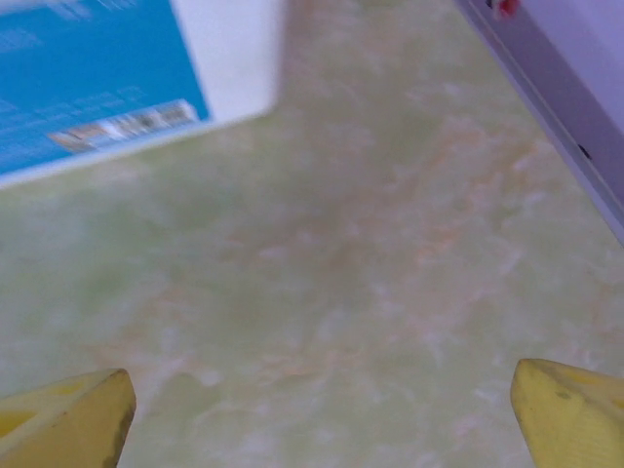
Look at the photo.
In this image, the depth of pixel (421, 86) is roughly 27.1 cm.
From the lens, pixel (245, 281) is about 22.3 cm away.
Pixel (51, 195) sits 23.1 cm from the camera.
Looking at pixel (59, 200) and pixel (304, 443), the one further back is pixel (59, 200).
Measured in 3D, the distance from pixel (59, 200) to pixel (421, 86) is 25.1 cm.
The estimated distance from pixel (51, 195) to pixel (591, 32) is 39.0 cm.
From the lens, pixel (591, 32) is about 27.8 cm away.
